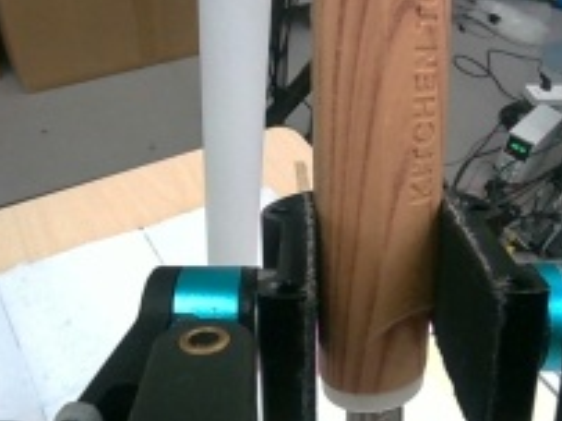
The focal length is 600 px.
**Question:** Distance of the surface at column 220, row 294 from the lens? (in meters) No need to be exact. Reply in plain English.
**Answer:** I'd say 0.08 m.

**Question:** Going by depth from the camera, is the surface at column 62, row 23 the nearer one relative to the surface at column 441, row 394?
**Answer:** nope

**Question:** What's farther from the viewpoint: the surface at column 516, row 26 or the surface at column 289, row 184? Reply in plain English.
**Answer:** The surface at column 516, row 26 is the farther one.

